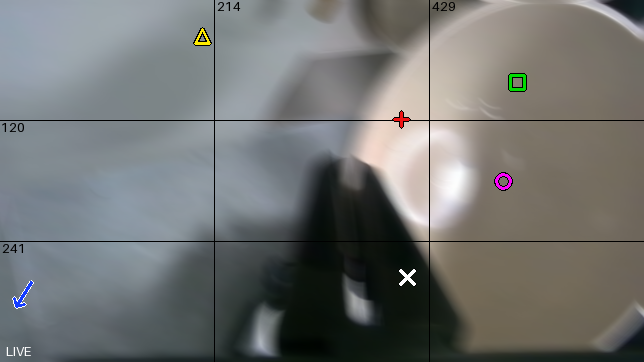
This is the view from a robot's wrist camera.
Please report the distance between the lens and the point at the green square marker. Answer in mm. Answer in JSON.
{"answer_mm": 143}
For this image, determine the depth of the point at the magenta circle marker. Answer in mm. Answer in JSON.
{"answer_mm": 163}
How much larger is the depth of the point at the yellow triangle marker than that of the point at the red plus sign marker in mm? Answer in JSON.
{"answer_mm": 90}
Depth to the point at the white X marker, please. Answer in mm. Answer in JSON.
{"answer_mm": 73}
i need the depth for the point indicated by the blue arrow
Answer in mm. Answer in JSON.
{"answer_mm": 551}
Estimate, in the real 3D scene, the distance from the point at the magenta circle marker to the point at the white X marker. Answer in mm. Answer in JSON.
{"answer_mm": 119}
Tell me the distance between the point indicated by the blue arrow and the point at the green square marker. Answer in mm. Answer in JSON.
{"answer_mm": 773}
